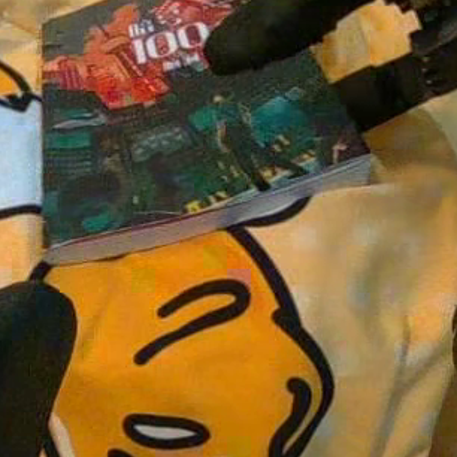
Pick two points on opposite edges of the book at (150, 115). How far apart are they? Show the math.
True size ≈ 13.8 cm
Endpoints: (44, 147), (319, 67)
Apparent size = √((319 - 44)² + (147 - 67)²) = 286 px
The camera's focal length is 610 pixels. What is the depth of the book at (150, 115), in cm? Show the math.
Depth = focal length · true size / apparent size = 610 · 13.8 / 286 = 29.4 cm
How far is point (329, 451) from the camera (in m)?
0.24
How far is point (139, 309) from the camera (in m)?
0.25
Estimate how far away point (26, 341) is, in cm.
8.4
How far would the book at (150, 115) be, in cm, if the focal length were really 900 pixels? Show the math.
Depth = focal length · true size / apparent size = 900 · 13.8 / 286 = 43.4 cm
